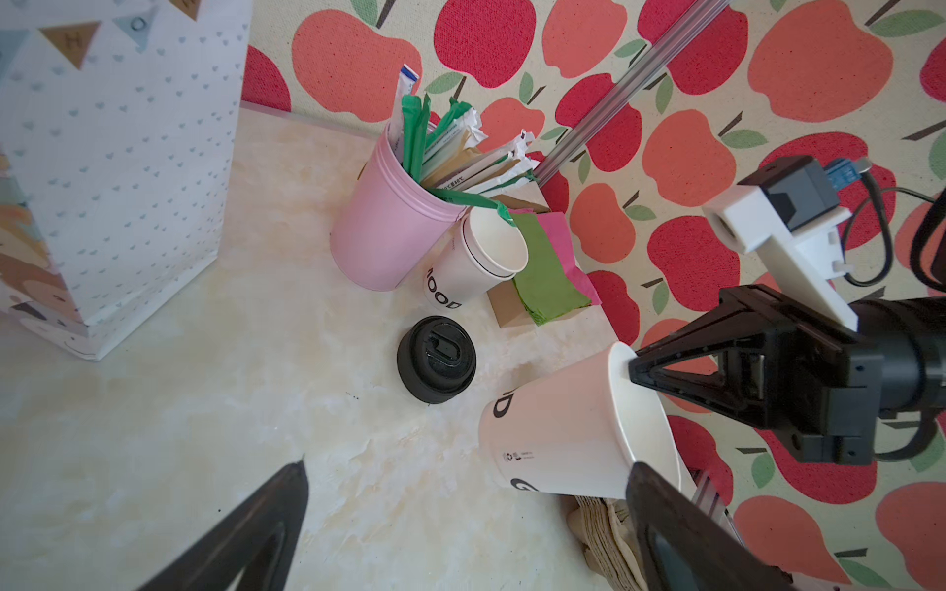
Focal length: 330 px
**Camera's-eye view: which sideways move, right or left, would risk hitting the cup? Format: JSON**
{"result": "right"}

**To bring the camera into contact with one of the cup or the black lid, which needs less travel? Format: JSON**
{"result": "the cup"}

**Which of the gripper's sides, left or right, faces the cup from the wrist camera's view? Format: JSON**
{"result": "right"}

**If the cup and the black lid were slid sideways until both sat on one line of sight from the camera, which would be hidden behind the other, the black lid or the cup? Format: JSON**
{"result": "the black lid"}

